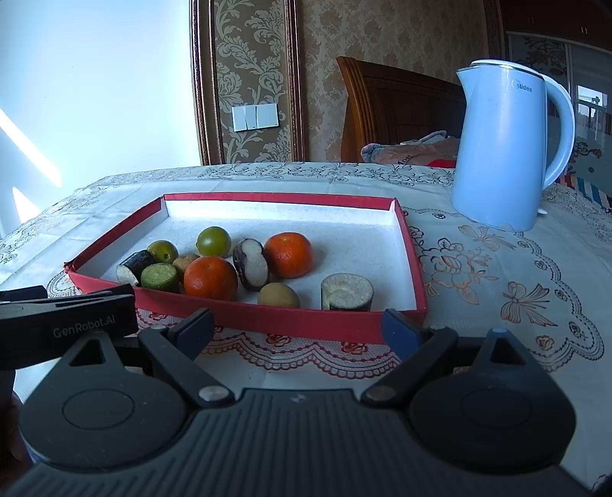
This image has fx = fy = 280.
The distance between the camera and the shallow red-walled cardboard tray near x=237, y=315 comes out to 184 mm.
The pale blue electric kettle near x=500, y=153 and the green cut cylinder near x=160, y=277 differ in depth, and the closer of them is the green cut cylinder.
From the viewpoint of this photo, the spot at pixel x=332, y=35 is 1007 mm away.
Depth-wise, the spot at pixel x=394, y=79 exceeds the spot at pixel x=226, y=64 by 387 mm.
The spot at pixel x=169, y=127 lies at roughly 843 mm from the camera.
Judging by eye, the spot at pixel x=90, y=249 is 254 mm from the camera.
